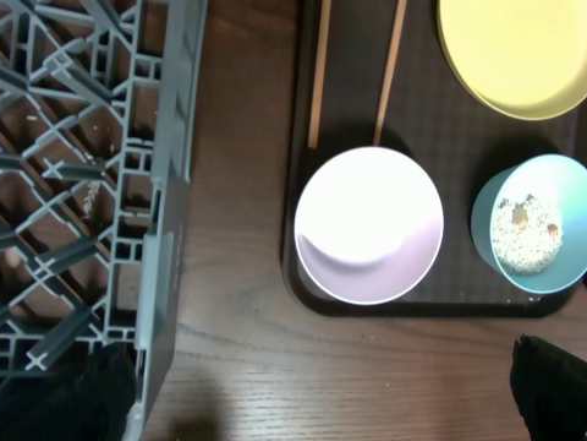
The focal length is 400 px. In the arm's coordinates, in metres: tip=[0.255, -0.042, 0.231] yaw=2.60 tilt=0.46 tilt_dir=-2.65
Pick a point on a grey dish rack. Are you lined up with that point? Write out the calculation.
Grey dish rack: at (72, 75)
Going straight down, the gripper lands at: (242, 243)
Offset right in the image ≈ -0.101 m
Offset up in the image ≈ 0.107 m
Image right, in the arm's axes = (cos(yaw), sin(yaw)) = (cos(2.60), sin(2.60)) = (-0.857, 0.516)
Image up, in the arm's axes = (-sin(yaw), cos(yaw)) = (-0.516, -0.857)
Move = offset right * image right + offset up * image up = -0.101 * (-0.857, 0.516) + 0.107 * (-0.516, -0.857) = (0.031, -0.144) m
Target = tip + move = (0.255, -0.042) + (0.031, -0.144) = (0.286, -0.186) m
Distance to move = sqrt(0.031^2 + (-0.144)^2) = 0.147 m
Lined up (within 0.02 m)? 0.147 >= 0.02, so no
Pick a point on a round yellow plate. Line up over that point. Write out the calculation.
Round yellow plate: at (526, 47)
Going straight down, the gripper lands at: (242, 243)
Offset right in the image ≈ 0.261 m
Offset up in the image ≈ 0.181 m
Image right, in the arm's axes = (cos(yaw), sin(yaw)) = (cos(2.60), sin(2.60)) = (-0.857, 0.516)
Image up, in the arm's axes = (-sin(yaw), cos(yaw)) = (-0.516, -0.857)
Move = offset right * image right + offset up * image up = 0.261 * (-0.857, 0.516) + 0.181 * (-0.516, -0.857) = (-0.317, -0.020) m
Target = tip + move = (0.255, -0.042) + (-0.317, -0.020) = (-0.062, -0.062) m
Distance to move = sqrt((-0.317)^2 + (-0.020)^2) = 0.318 m
Lined up already (within 0.02 m)? 0.318 >= 0.02, so no
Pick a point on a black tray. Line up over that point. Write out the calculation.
Black tray: at (464, 141)
Going straight down, the gripper lands at: (242, 243)
Offset right in the image ≈ 0.199 m
Offset up in the image ≈ 0.092 m
Image right, in the arm's axes = (cos(yaw), sin(yaw)) = (cos(2.60), sin(2.60)) = (-0.857, 0.516)
Image up, in the arm's axes = (-sin(yaw), cos(yaw)) = (-0.516, -0.857)
Move = offset right * image right + offset up * image up = 0.199 * (-0.857, 0.516) + 0.092 * (-0.516, -0.857) = (-0.218, 0.024) m
Target = tip + move = (0.255, -0.042) + (-0.218, 0.024) = (0.037, -0.018) m
Distance to move = sqrt((-0.218)^2 + 0.024^2) = 0.219 m
Lined up already (within 0.02 m)? 0.219 >= 0.02, so no
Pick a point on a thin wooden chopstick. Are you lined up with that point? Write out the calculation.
Thin wooden chopstick: at (388, 72)
Going straight down, the gripper lands at: (242, 243)
Offset right in the image ≈ 0.122 m
Offset up in the image ≈ 0.146 m
Image right, in the arm's axes = (cos(yaw), sin(yaw)) = (cos(2.60), sin(2.60)) = (-0.857, 0.516)
Image up, in the arm's axes = (-sin(yaw), cos(yaw)) = (-0.516, -0.857)
Move = offset right * image right + offset up * image up = 0.122 * (-0.857, 0.516) + 0.146 * (-0.516, -0.857) = (-0.180, -0.062) m
Target = tip + move = (0.255, -0.042) + (-0.180, -0.062) = (0.075, -0.104) m
Distance to move = sqrt((-0.180)^2 + (-0.062)^2) = 0.190 m
Lined up (within 0.02 m)? 0.190 >= 0.02, so no
